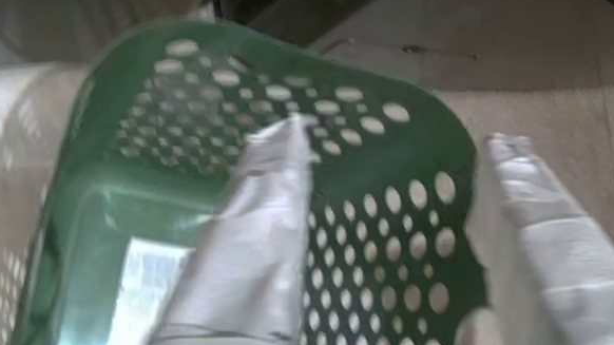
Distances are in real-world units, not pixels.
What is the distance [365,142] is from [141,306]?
294mm

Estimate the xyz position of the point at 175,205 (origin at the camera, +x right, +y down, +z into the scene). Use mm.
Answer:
(-130, 33, 689)

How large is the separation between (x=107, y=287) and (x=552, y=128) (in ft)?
2.11

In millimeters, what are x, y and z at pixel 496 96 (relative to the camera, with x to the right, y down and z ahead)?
(254, -102, 917)

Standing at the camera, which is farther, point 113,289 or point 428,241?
point 113,289

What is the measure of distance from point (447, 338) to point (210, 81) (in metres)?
0.23

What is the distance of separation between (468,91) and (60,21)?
0.52 metres

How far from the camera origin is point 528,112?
94.8 centimetres

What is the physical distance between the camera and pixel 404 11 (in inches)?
22.56

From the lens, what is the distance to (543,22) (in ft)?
2.04

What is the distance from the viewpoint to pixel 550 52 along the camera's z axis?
28.71 inches

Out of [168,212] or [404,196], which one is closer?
[404,196]

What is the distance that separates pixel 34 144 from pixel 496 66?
490mm

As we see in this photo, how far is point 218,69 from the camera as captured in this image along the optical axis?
0.42 m

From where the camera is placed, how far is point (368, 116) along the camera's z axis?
471mm

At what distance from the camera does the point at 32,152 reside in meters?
0.64

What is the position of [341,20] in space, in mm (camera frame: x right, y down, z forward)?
(29, -130, 591)

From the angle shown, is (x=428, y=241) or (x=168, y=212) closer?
(x=428, y=241)

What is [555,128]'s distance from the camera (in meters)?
0.97

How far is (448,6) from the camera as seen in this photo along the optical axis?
56.6 centimetres

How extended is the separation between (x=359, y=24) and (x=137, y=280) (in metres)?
0.32
